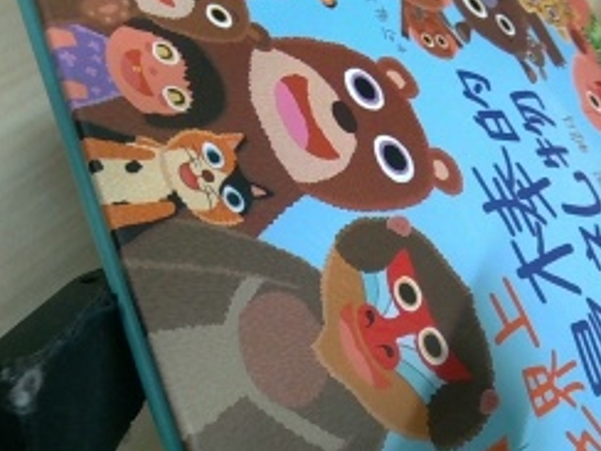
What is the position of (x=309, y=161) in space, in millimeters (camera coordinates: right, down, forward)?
(2, -11, 94)

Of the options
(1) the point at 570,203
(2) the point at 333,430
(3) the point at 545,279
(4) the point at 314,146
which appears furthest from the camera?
(1) the point at 570,203

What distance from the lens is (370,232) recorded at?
9.4cm

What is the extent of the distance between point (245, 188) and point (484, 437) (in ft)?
0.189

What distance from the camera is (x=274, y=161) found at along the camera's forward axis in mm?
89

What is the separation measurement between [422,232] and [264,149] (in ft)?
0.113

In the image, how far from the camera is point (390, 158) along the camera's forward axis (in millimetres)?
107

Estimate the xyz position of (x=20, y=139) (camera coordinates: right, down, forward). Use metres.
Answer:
(-0.085, -0.026, 0.169)

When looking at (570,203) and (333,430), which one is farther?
(570,203)

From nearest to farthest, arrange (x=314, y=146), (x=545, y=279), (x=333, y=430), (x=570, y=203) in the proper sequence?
1. (x=333, y=430)
2. (x=314, y=146)
3. (x=545, y=279)
4. (x=570, y=203)

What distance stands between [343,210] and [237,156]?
2.0 cm

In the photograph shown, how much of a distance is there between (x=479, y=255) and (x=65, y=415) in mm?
82

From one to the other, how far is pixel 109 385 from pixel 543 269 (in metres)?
0.102

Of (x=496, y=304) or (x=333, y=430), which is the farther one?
(x=496, y=304)

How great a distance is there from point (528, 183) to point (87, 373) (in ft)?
0.411

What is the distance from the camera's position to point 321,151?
9.6 cm

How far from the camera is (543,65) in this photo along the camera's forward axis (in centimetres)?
19.3

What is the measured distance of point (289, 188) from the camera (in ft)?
0.290

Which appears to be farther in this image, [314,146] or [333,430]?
[314,146]

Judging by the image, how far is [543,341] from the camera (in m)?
0.111

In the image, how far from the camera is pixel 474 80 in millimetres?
159

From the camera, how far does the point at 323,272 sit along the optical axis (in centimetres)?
8.5

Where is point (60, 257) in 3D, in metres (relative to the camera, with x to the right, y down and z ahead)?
(-0.069, 0.009, 0.160)
